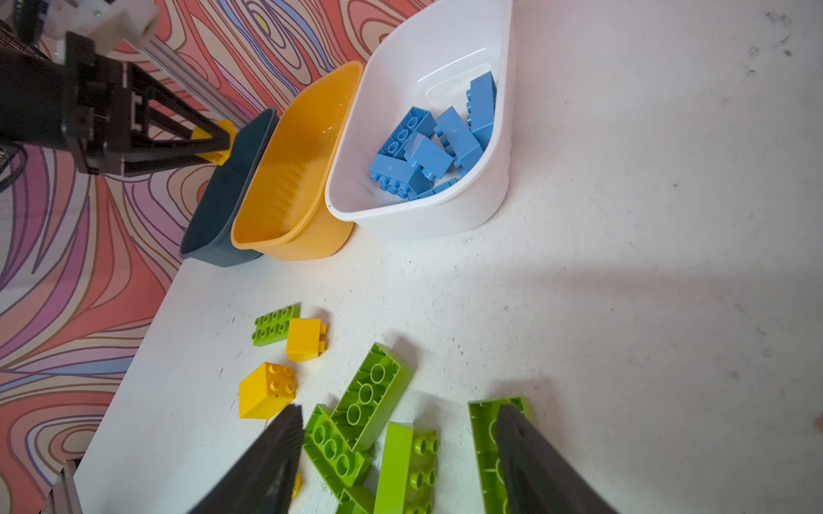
To fix the centring error on the yellow tub at pixel (278, 207), should the camera be rotated left or right?
Answer:
Left.
Placing a thin print of this photo face down on a lightbox and looking down through the paper, which side would the yellow brick at pixel (267, 388) appear on: left or right?
Answer:
Right.
A rangefinder aimed at the yellow brick at pixel (267, 388) accidentally measured the green brick at pixel (409, 450) instead. Is the resulting reading for the yellow brick at pixel (267, 388) too high or too low?
Answer:
Too low.
If depth keying removed only the more distant of the yellow brick at pixel (267, 388) and the green brick at pixel (409, 450), would the green brick at pixel (409, 450) stay in the picture?
Answer:
Yes.
Suppose the image is mirrored so that its left and right trade places. Is the yellow tub at pixel (278, 207) then on the right or left side?
Answer:
Right.
